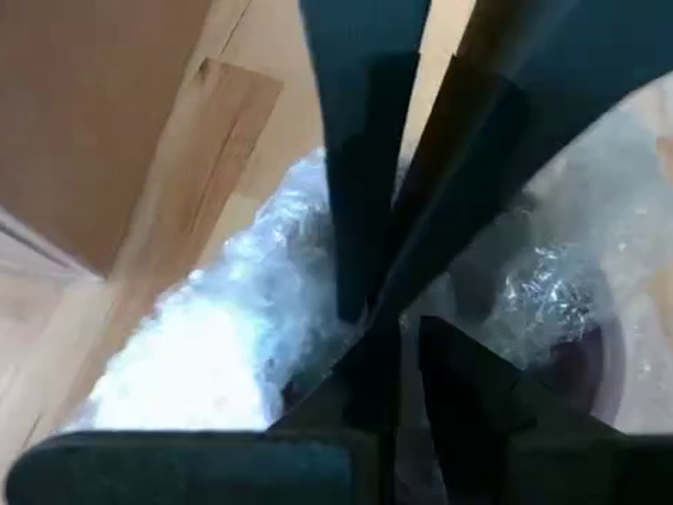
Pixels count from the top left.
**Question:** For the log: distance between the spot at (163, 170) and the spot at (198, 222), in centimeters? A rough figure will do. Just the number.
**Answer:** 3

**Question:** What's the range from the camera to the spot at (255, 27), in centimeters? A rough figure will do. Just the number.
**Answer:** 22

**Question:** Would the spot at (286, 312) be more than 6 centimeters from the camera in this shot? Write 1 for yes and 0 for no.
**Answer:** 1

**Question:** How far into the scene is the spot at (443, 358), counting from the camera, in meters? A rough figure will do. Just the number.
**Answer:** 0.08

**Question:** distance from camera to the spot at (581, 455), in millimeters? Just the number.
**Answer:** 40

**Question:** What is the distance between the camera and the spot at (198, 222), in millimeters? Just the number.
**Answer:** 188

